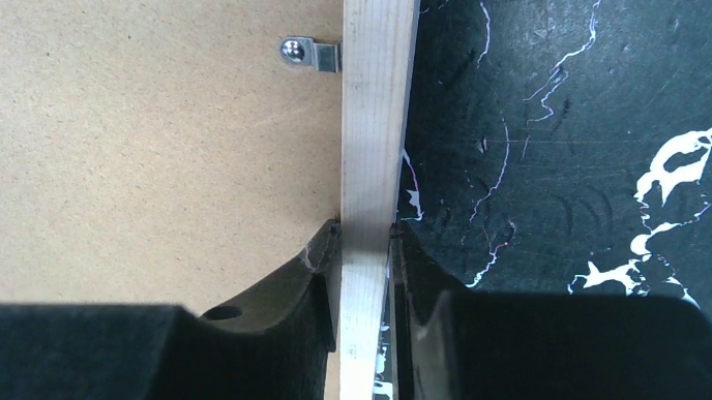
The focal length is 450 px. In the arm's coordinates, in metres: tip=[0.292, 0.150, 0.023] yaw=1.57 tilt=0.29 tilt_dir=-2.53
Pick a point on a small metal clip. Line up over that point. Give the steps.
Small metal clip: at (302, 52)
Going straight down, the gripper lands at: (366, 229)
Gap right in the picture ≈ -0.015 m
Gap up in the picture ≈ 0.060 m
Picture right, in the arm's axes = (cos(yaw), sin(yaw)) = (cos(1.57), sin(1.57)) = (0.001, 1.000)
Picture up, in the arm's axes = (-sin(yaw), cos(yaw)) = (-1.000, 0.001)
Move = gap right × picture right + gap up × picture up = -0.015 × (0.001, 1.000) + 0.060 × (-1.000, 0.001) = (-0.060, -0.015) m
New position = tip + move = (0.292, 0.150) + (-0.060, -0.015) = (0.232, 0.135) m
Length of the move = √((-0.060)² + (-0.015)²) = 0.062 m
Lined up before moving (within 0.02 m)? 0.062 ≥ 0.02, so no
